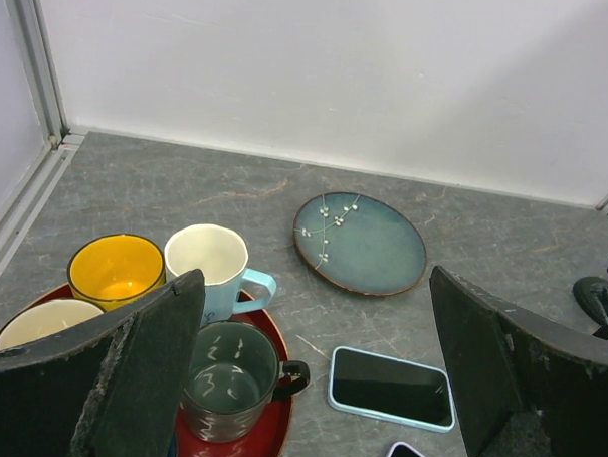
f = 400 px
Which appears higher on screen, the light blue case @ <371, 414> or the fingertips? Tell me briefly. In the camera image, the fingertips appear higher than the light blue case @ <371, 414>.
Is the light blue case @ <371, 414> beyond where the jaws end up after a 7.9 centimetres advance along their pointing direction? No.
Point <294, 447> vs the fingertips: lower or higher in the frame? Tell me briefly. In the frame, point <294, 447> appears lower than the fingertips.
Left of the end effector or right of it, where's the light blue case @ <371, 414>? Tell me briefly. Right, as far as I can tell.
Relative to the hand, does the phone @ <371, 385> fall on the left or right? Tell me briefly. Right, as far as I can tell.
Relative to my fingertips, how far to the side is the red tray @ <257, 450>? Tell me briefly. Close to 6.1 centimetres left.
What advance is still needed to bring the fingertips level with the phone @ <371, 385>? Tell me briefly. 7.2 centimetres forward.
